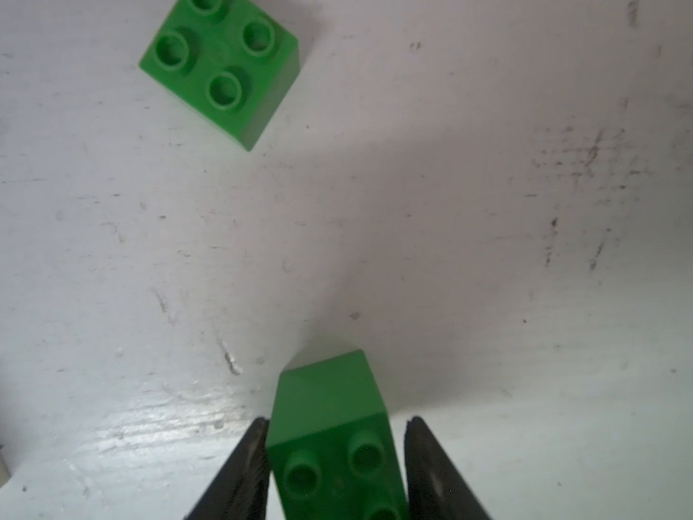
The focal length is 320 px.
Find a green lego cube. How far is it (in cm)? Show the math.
Pixel: (220, 54)
Edges: (189, 105), (261, 10)
Size in pixels = sqrt((261 - 189)^2 + (105 - 10)^2) = 119 px
Physical size ≈ 3.2 cm
Depth = focal length * physical size / size in pixels = 320 * 3.2 / 119 = 8.6 cm
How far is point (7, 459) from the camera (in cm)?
10.9
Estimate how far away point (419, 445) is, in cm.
8.2
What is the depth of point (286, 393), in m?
0.100
